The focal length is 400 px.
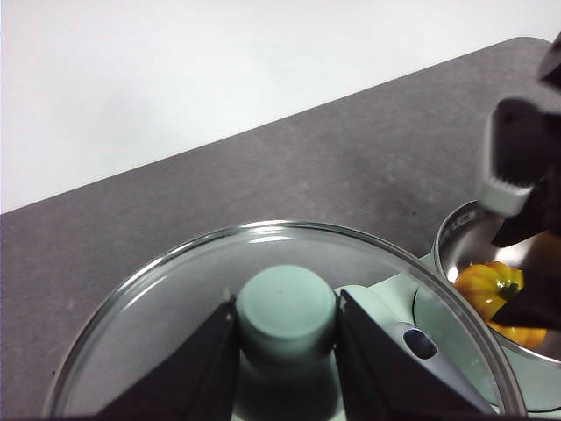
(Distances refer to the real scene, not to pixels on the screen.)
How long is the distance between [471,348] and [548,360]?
152 mm

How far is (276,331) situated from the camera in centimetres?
10.2

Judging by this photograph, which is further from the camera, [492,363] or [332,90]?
[332,90]

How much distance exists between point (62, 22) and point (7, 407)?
15.94 inches

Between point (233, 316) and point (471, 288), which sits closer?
point (233, 316)

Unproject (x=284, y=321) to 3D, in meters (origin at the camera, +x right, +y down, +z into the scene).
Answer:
(-0.001, 0.029, 0.105)

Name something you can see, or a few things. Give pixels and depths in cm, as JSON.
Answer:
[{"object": "pumpkin", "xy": [491, 285], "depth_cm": 33.4}]

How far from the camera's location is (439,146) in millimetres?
630

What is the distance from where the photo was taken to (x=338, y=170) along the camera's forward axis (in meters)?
0.60

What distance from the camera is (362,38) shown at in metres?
0.68

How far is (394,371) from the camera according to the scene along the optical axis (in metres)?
0.08

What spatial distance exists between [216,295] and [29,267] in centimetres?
43.1

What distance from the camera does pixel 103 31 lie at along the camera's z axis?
47.3 centimetres

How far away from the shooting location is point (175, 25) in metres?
0.51

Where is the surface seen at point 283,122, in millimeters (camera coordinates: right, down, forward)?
(-6, -153, 689)

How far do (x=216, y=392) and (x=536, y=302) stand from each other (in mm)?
250

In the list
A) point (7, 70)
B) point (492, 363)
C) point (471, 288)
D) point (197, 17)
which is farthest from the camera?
point (197, 17)

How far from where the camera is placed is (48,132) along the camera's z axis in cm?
51.5
